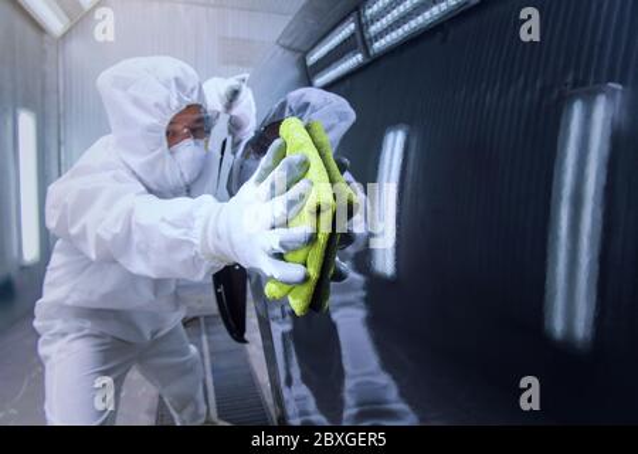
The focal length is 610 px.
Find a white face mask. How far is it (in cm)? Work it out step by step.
Location: (189, 158)
Edges: (189, 185), (190, 139)
Apparent size = √((190 - 189)² + (185 - 139)²) = 46 px
True size ≈ 9.7 cm
Depth = focal length · true size / apparent size = 610 · 9.7 / 46 = 128.6 cm
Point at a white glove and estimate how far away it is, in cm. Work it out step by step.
Location: (264, 219)
Edges: (243, 266), (291, 156)
Apparent size = √((291 - 243)² + (266 - 156)²) = 120 px
True size ≈ 20.2 cm
Depth = focal length · true size / apparent size = 610 · 20.2 / 120 = 102.7 cm
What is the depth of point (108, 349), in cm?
146.4
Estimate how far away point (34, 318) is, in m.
1.42
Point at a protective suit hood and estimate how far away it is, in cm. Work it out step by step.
Location: (149, 115)
Edges: (145, 57), (152, 192)
Apparent size = √((152 - 145)² + (192 - 57)²) = 135 px
True size ≈ 28.1 cm
Depth = focal length · true size / apparent size = 610 · 28.1 / 135 = 127.0 cm
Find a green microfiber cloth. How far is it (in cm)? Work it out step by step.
Location: (312, 214)
Edges: (306, 312), (318, 122)
Apparent size = √((318 - 306)² + (312 - 122)²) = 190 px
True size ≈ 32.1 cm
Depth = focal length · true size / apparent size = 610 · 32.1 / 190 = 103.1 cm
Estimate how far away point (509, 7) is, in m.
1.25
